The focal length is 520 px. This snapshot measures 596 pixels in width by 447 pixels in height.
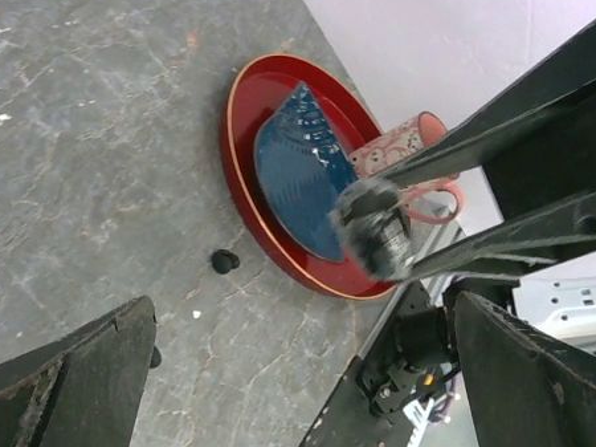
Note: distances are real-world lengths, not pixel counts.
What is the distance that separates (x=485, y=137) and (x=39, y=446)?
194 mm

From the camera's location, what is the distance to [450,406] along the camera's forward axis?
0.629 meters

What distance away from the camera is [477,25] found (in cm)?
69.7

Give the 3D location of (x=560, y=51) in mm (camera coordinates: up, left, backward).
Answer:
(69, -105, -205)

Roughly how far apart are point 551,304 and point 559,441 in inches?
17.64

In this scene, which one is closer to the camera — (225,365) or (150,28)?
(225,365)

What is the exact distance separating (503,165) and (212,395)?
0.936 feet

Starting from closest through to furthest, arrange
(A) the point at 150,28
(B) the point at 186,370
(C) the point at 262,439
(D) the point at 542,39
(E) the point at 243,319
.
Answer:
(B) the point at 186,370, (C) the point at 262,439, (E) the point at 243,319, (A) the point at 150,28, (D) the point at 542,39

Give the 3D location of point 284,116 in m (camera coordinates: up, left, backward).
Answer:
(0.114, 0.015, -0.557)

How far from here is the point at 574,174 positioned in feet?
0.736

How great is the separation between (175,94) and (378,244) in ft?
1.234

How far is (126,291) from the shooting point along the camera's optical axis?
0.392 metres

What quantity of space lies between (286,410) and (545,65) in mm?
358

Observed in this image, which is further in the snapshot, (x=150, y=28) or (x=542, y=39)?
(x=542, y=39)

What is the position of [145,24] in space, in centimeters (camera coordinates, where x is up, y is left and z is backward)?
(19.2, 14.8, -50.8)

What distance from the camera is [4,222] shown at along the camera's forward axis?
34.8 centimetres

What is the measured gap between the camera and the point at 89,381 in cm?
10.4

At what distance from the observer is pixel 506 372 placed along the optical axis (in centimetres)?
10.7

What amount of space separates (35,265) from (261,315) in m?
0.200

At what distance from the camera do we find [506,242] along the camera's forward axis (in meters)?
0.210

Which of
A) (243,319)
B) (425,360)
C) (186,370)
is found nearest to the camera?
(186,370)

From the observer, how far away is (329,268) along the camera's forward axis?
1.838 feet

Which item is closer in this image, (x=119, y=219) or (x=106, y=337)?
(x=106, y=337)
